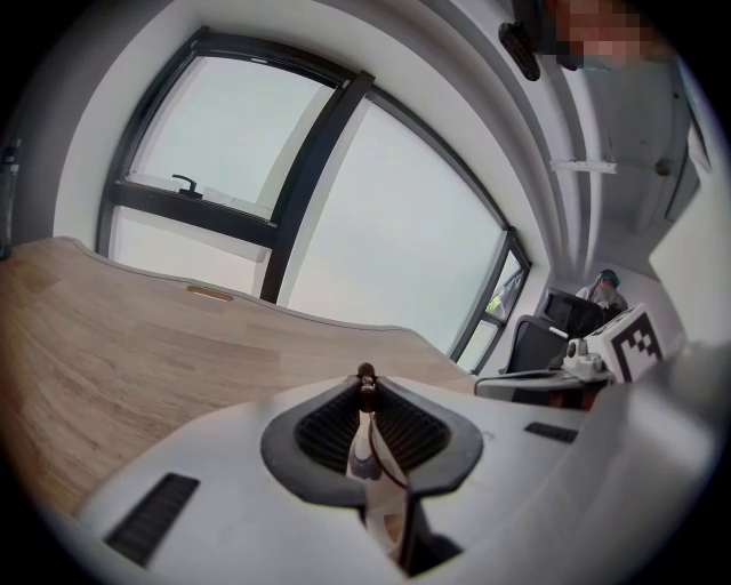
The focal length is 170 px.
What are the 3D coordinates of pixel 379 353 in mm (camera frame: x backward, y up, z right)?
(-397, -147, 35)

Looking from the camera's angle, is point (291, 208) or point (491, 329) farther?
point (491, 329)

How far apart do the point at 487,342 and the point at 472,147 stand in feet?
6.992

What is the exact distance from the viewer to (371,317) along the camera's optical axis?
1051 millimetres

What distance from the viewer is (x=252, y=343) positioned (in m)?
0.255

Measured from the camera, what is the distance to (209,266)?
1.972ft

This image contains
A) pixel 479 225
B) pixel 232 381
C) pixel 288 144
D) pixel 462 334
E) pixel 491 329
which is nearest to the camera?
pixel 232 381

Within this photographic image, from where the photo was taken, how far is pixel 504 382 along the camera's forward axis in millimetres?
128

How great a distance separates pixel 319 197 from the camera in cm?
71.5

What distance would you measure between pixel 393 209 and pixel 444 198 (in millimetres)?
410

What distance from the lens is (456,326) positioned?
148.4cm

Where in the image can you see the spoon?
[364,440]

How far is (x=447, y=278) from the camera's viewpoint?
121.3 centimetres

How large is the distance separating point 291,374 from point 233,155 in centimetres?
86.9

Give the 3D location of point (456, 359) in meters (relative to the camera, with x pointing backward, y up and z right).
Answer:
(-1.566, -0.683, 0.923)

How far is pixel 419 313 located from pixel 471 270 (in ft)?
2.001

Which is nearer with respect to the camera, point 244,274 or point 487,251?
point 244,274

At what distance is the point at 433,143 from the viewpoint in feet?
2.590
